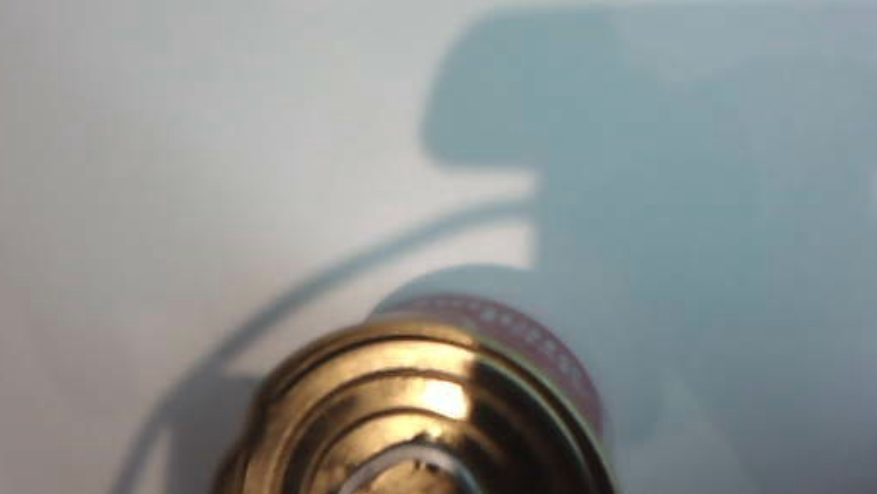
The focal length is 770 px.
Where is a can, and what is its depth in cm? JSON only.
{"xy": [418, 477], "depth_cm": 9.6}
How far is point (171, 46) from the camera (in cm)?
14.3
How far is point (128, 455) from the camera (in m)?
0.15
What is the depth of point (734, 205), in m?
0.12
